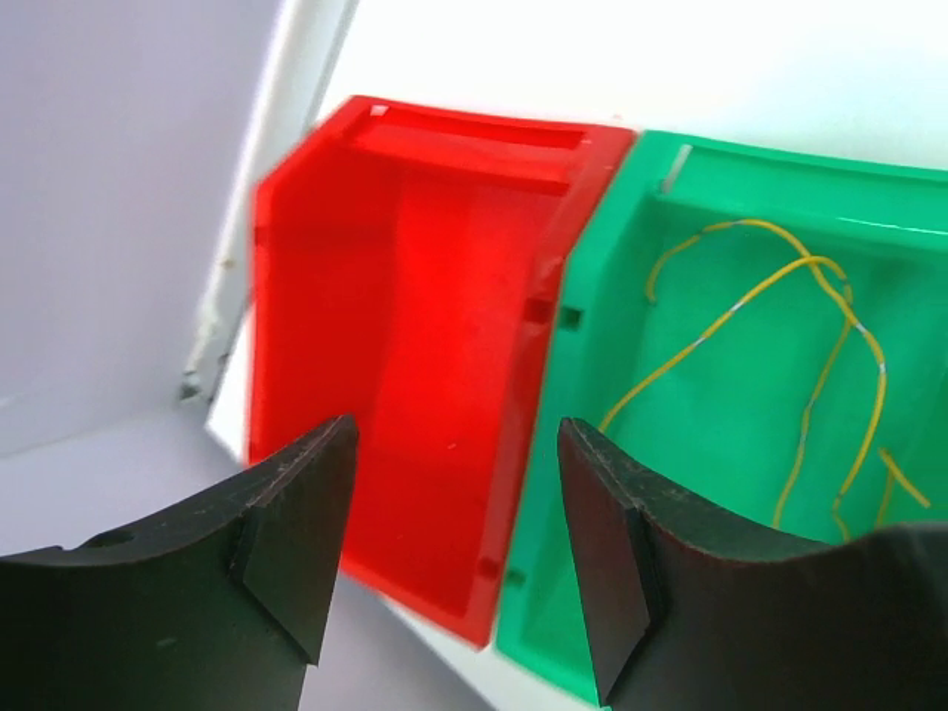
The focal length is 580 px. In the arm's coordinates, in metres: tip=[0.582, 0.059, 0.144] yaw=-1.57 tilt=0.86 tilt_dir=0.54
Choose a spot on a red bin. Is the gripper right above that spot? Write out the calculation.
Red bin: at (400, 296)
Spot straight below the gripper: (512, 400)
Error right in the picture ≈ -0.094 m
Error up in the picture ≈ 0.024 m
Picture right, in the arm's axes = (cos(yaw), sin(yaw)) = (cos(-1.57), sin(-1.57)) = (0.001, -1.000)
Picture up, in the arm's axes = (-sin(yaw), cos(yaw)) = (1.000, 0.001)
Move = error right · picture right + error up · picture up = -0.094 · (0.001, -1.000) + 0.024 · (1.000, 0.001) = (0.024, 0.094) m
Target = tip + move = (0.582, 0.059) + (0.024, 0.094) = (0.606, 0.153) m
Distance to move = √(0.024² + 0.094²) = 0.097 m
Lined up (within 0.02 m)? 0.097 ≥ 0.02, so no
